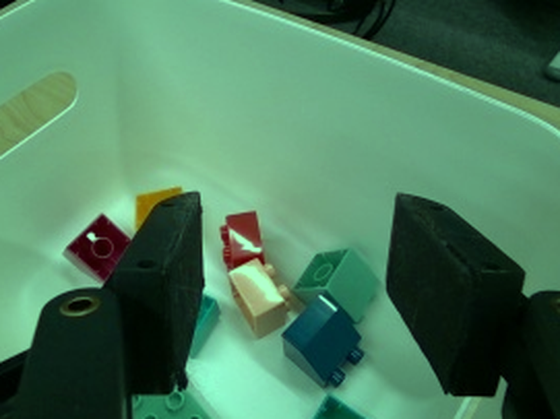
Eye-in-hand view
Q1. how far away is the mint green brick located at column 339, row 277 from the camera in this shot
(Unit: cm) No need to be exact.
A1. Roughly 25 cm

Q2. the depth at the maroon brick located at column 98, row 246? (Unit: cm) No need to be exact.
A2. Roughly 27 cm

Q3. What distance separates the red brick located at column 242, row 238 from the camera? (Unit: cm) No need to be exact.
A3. Roughly 26 cm

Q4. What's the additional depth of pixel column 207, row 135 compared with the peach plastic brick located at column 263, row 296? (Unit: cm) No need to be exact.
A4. Roughly 5 cm

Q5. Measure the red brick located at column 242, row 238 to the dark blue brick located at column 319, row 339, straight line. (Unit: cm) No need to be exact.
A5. Roughly 7 cm

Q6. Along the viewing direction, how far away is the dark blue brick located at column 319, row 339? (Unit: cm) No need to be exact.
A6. Roughly 23 cm

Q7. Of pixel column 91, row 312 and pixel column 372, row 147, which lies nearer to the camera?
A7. Pixel column 91, row 312

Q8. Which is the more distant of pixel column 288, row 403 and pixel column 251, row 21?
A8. Pixel column 288, row 403

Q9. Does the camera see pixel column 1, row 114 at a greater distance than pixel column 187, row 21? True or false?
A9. True

